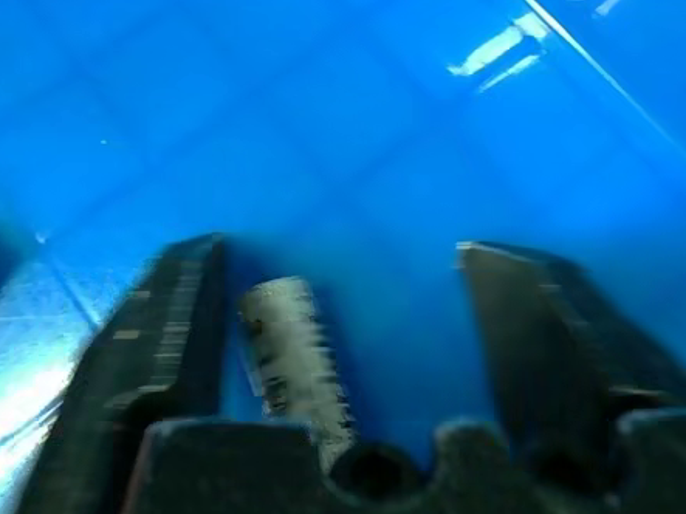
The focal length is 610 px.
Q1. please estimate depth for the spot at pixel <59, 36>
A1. 11.7 centimeters

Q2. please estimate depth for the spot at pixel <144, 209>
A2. 10.6 centimeters

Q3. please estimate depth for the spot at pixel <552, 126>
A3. 11.3 centimeters

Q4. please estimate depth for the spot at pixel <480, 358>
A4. 10.0 centimeters

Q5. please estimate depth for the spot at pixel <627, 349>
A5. 7.5 centimeters

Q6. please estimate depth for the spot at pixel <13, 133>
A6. 11.1 centimeters

